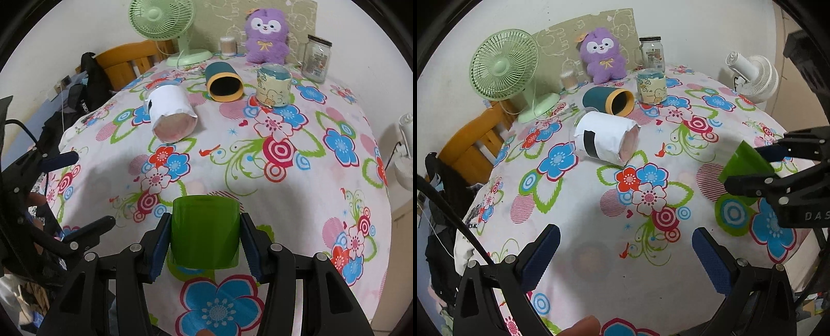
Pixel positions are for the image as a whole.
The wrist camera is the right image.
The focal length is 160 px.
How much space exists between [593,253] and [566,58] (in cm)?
63.2

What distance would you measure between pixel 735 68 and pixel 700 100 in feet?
1.607

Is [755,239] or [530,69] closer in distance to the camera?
[755,239]

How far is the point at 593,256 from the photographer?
157 mm

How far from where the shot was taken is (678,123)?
0.264 meters

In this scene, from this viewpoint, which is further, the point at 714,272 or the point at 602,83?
the point at 602,83

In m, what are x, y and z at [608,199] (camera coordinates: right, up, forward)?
(-0.021, -0.024, 0.198)

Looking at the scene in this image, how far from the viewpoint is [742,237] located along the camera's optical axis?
133 mm

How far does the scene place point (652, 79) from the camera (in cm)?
26.9

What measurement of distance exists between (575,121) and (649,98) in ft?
0.563

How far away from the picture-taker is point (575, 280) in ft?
0.468

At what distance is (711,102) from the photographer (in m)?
0.296

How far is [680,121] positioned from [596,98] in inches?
6.71

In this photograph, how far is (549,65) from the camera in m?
0.434

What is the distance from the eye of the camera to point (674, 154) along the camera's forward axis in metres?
0.221

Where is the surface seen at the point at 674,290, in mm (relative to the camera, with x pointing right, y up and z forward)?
(48, -106, 121)

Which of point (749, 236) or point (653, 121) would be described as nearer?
point (749, 236)
